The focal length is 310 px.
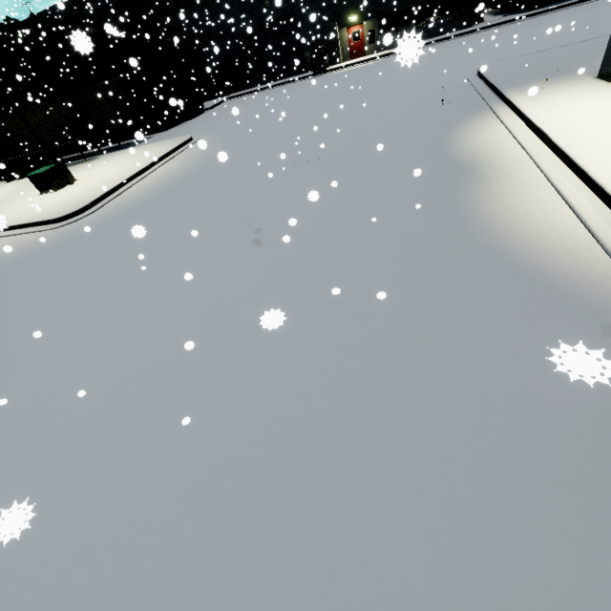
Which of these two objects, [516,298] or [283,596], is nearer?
[283,596]

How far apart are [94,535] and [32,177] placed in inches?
770

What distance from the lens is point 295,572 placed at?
2.55 meters

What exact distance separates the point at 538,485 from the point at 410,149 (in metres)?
9.00

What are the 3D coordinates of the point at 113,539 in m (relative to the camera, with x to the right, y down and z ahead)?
(-1.94, 2.36, 3.07)

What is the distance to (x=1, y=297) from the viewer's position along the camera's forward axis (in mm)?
8242

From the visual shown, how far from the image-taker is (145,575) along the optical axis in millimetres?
2779

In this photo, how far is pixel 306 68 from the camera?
98.5 ft

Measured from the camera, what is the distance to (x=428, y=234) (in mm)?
5637

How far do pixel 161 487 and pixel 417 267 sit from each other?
4.62m

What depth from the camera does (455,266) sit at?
15.8 ft

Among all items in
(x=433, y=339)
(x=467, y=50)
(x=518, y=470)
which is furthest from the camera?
(x=467, y=50)

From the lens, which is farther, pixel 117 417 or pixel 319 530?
pixel 117 417

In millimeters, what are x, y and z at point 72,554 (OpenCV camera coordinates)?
(-2346, 2499, 3070)

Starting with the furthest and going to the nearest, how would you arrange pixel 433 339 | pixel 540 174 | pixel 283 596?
1. pixel 540 174
2. pixel 433 339
3. pixel 283 596

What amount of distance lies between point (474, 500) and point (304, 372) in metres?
2.18

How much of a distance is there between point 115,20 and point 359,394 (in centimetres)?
3442

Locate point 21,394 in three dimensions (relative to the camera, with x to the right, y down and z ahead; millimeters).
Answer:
(-4714, 1481, 5070)

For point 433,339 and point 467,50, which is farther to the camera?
point 467,50

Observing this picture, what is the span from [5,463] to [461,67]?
22.3 meters

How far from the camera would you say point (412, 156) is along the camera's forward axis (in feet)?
28.3

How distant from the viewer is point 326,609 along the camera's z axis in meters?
2.35

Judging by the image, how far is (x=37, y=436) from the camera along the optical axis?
14.1ft
